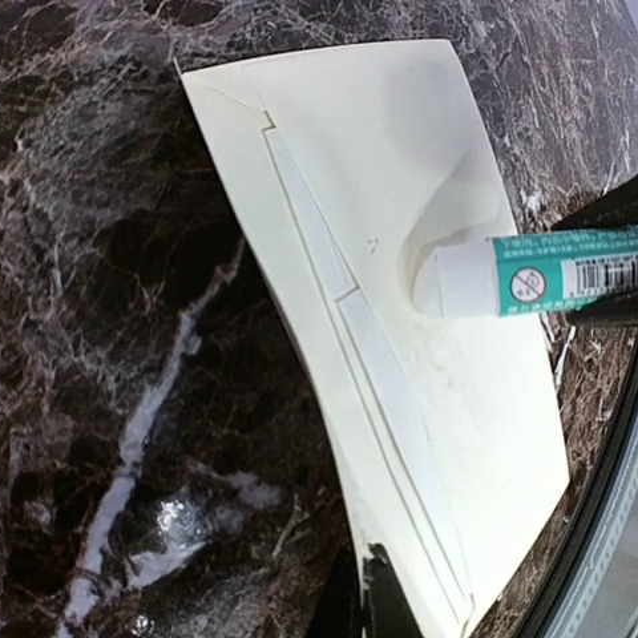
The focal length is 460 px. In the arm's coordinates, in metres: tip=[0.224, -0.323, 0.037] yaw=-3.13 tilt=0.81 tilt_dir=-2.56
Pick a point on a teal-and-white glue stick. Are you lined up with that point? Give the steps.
Teal-and-white glue stick: pixel (553, 271)
Spot straight below the gripper: (300, 527)
Error right in the picture ≈ 0.055 m
Error up in the picture ≈ 0.066 m
Picture right, in the arm's axes = (cos(yaw), sin(yaw)) = (cos(-3.13), sin(-3.13)) = (-1.000, -0.012)
Picture up, in the arm's axes = (-sin(yaw), cos(yaw)) = (0.012, -1.000)
Move = error right · picture right + error up · picture up = 0.055 · (-1.000, -0.012) + 0.066 · (0.012, -1.000) = (-0.054, -0.067) m
Goal = tip + move = (0.224, -0.323) + (-0.054, -0.067) = (0.170, -0.390) m
Distance to move = √((-0.054)² + (-0.067)²) = 0.086 m
Lined up (within 0.02 m)? 0.086 ≥ 0.02, so no
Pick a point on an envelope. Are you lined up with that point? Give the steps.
Envelope: pixel (352, 153)
Spot straight below the gripper: (300, 527)
Error right in the picture ≈ 0.018 m
Error up in the picture ≈ 0.100 m
Picture right, in the arm's axes = (cos(yaw), sin(yaw)) = (cos(-3.13), sin(-3.13)) = (-1.000, -0.012)
Picture up, in the arm's axes = (-sin(yaw), cos(yaw)) = (0.012, -1.000)
Move = error right · picture right + error up · picture up = 0.018 · (-1.000, -0.012) + 0.100 · (0.012, -1.000) = (-0.017, -0.100) m
Goal = tip + move = (0.224, -0.323) + (-0.017, -0.100) = (0.207, -0.423) m
Distance to move = √((-0.017)² + (-0.100)²) = 0.101 m
Lined up (within 0.02 m)? 0.101 ≥ 0.02, so no
